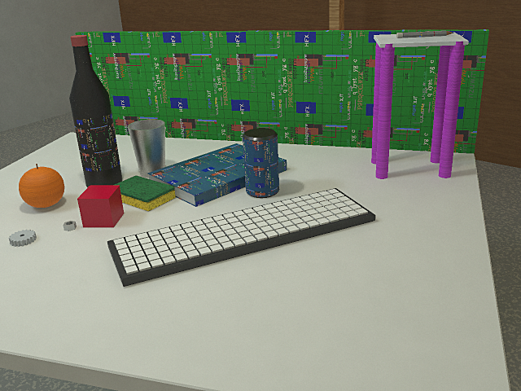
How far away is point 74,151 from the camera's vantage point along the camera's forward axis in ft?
4.473

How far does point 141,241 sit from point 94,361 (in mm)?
261

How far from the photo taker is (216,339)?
2.253 feet

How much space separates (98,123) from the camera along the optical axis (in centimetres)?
108.4

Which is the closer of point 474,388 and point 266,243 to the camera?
point 474,388

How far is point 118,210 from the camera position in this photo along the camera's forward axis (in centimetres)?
99.9

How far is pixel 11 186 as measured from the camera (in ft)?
3.841

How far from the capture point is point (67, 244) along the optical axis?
92.7 centimetres

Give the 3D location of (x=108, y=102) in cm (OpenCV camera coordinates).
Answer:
(-30.1, -18.5, 109.5)

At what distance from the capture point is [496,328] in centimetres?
68.1

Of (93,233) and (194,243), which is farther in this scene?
(93,233)

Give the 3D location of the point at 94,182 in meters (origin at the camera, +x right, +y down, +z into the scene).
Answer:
(-0.341, -0.027, 1.131)

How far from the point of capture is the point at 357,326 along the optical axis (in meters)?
0.697

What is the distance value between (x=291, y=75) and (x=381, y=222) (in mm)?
580

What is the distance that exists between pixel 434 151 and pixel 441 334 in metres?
0.582

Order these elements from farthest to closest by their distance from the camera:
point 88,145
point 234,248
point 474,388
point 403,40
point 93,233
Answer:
point 88,145, point 403,40, point 93,233, point 234,248, point 474,388

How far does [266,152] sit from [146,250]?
29.6 cm
